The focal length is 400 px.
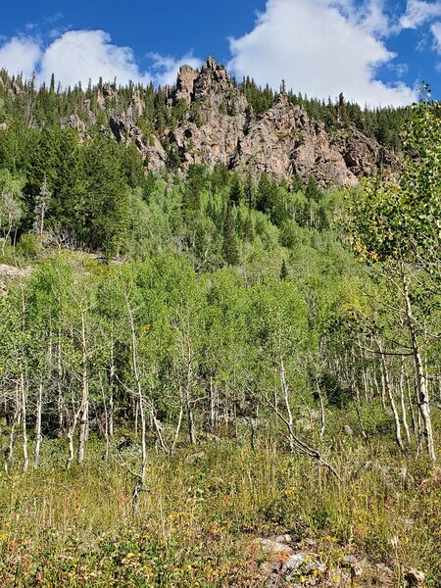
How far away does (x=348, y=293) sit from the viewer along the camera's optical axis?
4731 cm

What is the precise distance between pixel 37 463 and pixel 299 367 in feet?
74.6

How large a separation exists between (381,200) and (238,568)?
9731 mm

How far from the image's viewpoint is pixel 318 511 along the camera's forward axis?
23.5ft

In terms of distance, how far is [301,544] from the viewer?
6.26 meters

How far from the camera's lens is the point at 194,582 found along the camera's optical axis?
16.1 feet

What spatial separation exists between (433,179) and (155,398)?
30.6 m

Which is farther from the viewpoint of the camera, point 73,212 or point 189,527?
point 73,212

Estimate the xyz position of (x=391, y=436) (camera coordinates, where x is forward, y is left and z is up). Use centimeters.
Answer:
(3397, -1450, -1209)

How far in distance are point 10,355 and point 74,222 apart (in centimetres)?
5524

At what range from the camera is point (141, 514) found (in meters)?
7.16

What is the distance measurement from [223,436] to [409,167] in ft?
102

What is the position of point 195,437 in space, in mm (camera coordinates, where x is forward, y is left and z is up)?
(30188, 1883, -10819)

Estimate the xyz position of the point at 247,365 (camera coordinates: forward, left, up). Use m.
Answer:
(38.56, -2.59, -6.84)

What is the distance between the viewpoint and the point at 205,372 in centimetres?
4666

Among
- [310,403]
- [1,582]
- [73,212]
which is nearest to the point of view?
[1,582]

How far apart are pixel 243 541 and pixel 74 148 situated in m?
83.2

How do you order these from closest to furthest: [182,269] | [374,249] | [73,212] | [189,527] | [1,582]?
[1,582] → [189,527] → [374,249] → [182,269] → [73,212]

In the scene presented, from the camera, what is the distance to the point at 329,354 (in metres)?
57.0

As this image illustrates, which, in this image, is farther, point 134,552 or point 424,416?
point 424,416

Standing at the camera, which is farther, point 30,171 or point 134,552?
point 30,171

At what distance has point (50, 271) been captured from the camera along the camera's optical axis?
38875 millimetres

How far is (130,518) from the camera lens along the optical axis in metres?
7.14
